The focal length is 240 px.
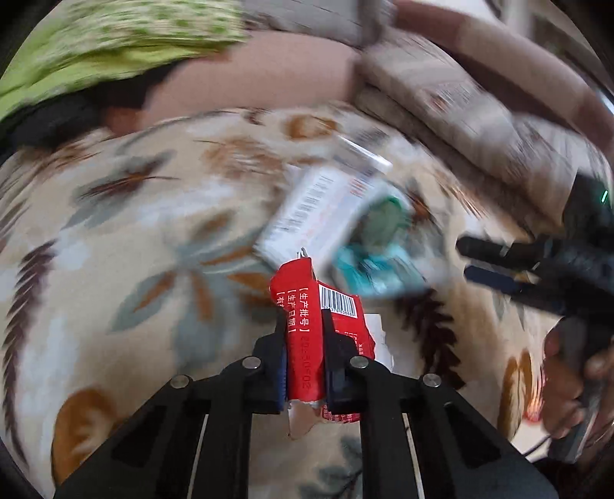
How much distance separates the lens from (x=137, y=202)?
0.642 feet

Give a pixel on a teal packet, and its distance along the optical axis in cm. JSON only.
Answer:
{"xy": [368, 268], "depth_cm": 17.5}

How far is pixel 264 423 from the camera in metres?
0.11

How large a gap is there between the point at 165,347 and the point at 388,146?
18.04 inches

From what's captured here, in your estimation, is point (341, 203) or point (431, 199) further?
point (431, 199)

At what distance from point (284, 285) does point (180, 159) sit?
0.25m

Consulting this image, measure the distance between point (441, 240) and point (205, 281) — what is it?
264 mm

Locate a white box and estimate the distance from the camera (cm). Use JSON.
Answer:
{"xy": [311, 213], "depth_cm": 17.2}

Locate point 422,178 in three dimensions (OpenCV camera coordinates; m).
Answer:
(0.196, -0.129, 0.347)

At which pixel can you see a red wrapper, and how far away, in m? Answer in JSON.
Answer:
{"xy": [319, 303], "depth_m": 0.102}

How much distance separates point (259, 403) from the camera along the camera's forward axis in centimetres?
6.2

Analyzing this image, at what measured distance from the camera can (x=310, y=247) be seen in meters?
0.17

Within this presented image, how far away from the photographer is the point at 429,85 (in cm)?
39.9

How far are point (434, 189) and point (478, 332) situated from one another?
0.25m

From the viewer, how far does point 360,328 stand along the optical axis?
0.11 m

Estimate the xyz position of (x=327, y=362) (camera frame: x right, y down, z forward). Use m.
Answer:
(0.008, 0.039, 0.078)

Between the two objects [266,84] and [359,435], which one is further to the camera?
[266,84]

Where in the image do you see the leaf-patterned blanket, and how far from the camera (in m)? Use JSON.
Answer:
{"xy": [115, 238], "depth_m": 0.164}

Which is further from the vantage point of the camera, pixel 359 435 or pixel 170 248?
pixel 170 248

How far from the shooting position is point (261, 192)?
0.24 meters

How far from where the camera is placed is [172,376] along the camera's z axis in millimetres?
116
